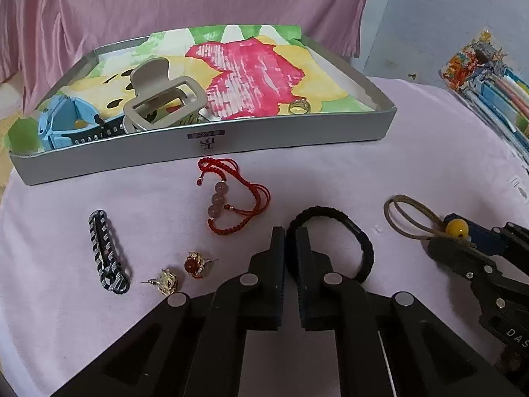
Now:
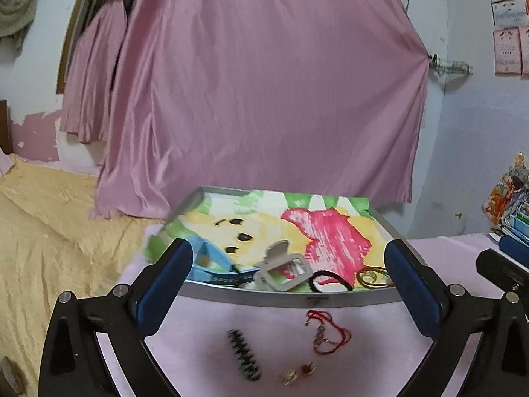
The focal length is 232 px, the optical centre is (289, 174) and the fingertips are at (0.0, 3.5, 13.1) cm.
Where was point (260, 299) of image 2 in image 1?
[124, 150]
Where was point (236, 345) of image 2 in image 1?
[94, 236]
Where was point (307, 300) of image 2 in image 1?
[196, 141]
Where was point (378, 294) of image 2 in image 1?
[310, 123]
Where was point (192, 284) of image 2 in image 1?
[43, 156]
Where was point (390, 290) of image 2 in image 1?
[329, 117]
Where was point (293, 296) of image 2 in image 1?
[169, 135]
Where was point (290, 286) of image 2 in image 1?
[169, 122]
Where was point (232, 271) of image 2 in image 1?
[95, 124]
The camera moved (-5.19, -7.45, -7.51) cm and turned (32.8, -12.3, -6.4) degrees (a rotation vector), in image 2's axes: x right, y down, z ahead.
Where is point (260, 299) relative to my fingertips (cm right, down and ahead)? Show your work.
Match in image 1: (124, 150)
Lens distortion: too large to triangulate
Estimated depth ≈ 20.7 cm
Right of the camera ≈ -2.9 cm
Down from the camera ≈ 12.4 cm
Offset = (right, down, depth) - fingertips = (-2.9, 12.4, 20.7) - (0.0, 3.5, 13.1) = (-2.9, 8.9, 7.6) cm
Would the fingertips close on that exact spot? no
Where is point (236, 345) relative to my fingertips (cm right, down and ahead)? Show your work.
Match in image 1: (94, 236)
Lens distortion: too large to triangulate
Estimated depth ≈ 16.4 cm
Right of the camera ≈ -4.8 cm
Down from the camera ≈ 15.4 cm
Offset = (right, down, depth) - fingertips = (-4.8, 15.4, 16.4) - (0.0, 3.5, 13.1) = (-4.8, 11.9, 3.3) cm
Would the fingertips close on that exact spot? no
